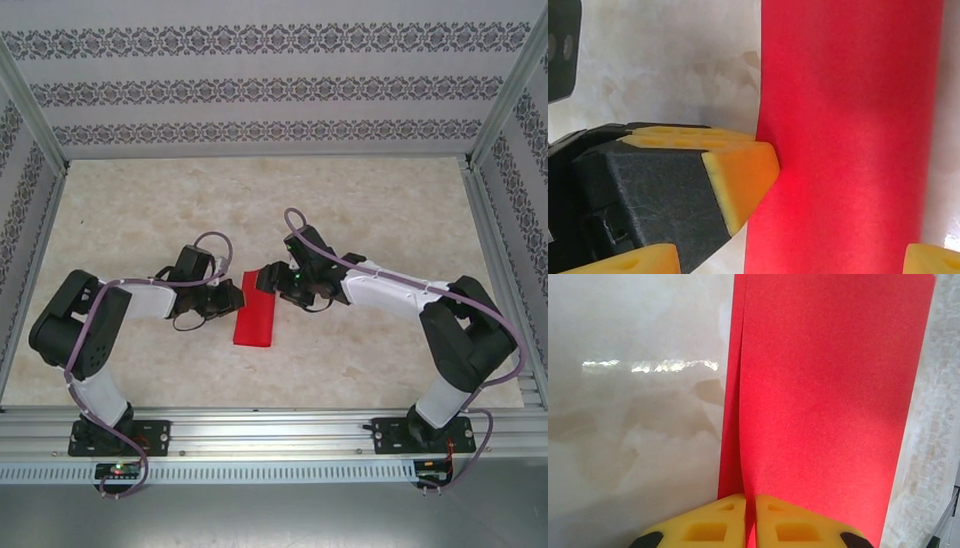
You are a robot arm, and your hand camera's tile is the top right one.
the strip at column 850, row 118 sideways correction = Right: 0.019 metres
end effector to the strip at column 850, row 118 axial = 0.047 metres
